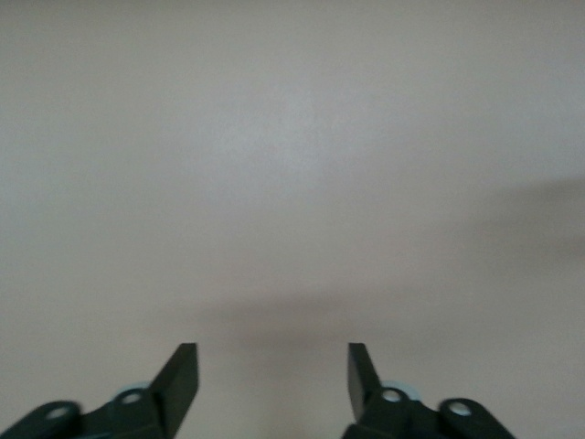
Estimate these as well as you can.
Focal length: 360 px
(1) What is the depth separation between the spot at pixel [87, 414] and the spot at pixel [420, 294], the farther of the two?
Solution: 48.4 cm.
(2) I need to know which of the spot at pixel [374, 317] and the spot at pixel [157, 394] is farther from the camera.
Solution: The spot at pixel [374, 317].
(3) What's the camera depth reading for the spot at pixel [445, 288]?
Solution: 59.4 cm.
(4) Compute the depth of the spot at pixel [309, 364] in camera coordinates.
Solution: 61.1 cm.
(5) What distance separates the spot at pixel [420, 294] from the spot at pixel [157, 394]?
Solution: 54.6 cm.
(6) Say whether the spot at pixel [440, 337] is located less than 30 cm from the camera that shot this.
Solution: No.
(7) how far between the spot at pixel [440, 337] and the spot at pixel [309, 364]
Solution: 23.0 cm.
